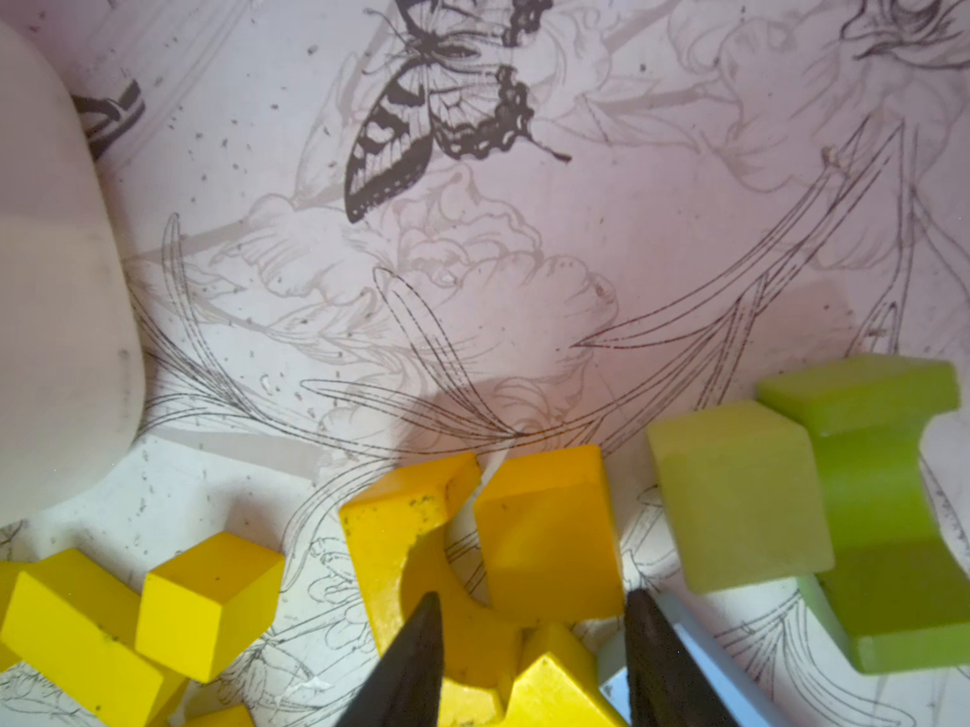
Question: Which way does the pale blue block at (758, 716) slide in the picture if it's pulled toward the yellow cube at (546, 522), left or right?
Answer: left

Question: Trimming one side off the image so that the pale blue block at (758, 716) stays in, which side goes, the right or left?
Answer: left

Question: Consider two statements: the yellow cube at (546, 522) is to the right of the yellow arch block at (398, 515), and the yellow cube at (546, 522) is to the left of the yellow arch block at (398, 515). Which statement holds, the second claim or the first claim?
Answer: the first claim

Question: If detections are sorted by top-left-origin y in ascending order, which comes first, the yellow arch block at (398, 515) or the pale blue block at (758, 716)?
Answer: the yellow arch block

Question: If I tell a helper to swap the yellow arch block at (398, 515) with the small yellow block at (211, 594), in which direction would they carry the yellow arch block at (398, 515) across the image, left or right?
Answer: left

